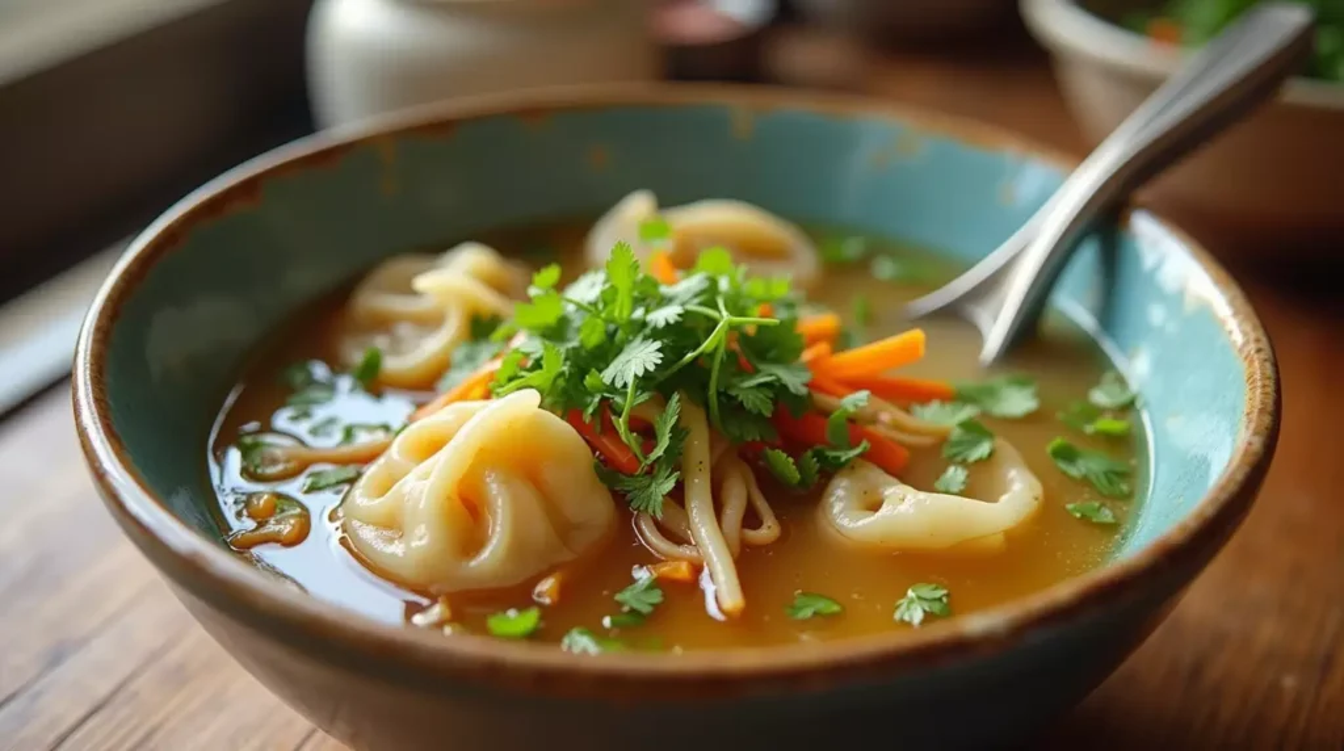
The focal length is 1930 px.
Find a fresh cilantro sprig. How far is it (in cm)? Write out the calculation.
Pixel: (656, 356)
Opposite edges: (460, 353), (806, 369)
Size in pixels = √((806 - 460)² + (369 - 353)²) = 346 px
Actual size ≈ 5.7 cm
Distance from the camera = focal length · actual size / size in pixels = 1930 · 5.7 / 346 = 31.8 cm
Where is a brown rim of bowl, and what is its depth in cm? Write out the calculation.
Pixel: (622, 674)
Opposite edges: (82, 440), (1251, 487)
Size in pixels = √((1251 - 82)² + (487 - 440)²) = 1170 px
Actual size ≈ 15.3 cm
Distance from the camera = focal length · actual size / size in pixels = 1930 · 15.3 / 1170 = 25.2 cm
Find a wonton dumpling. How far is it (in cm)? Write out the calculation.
Pixel: (479, 498)
Opposite edges: (344, 524), (595, 475)
Size in pixels = √((595 - 344)² + (524 - 475)²) = 256 px
Actual size ≈ 4.1 cm
Distance from the camera = focal length · actual size / size in pixels = 1930 · 4.1 / 256 = 30.9 cm
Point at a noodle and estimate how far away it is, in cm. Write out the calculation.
Pixel: (706, 510)
Opposite edges: (684, 399), (730, 617)
Size in pixels = √((730 - 684)² + (617 - 399)²) = 223 px
Actual size ≈ 3.5 cm
Distance from the camera = focal length · actual size / size in pixels = 1930 · 3.5 / 223 = 30.3 cm
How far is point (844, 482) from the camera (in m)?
0.32
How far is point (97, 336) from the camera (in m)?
0.31
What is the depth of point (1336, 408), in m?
0.39
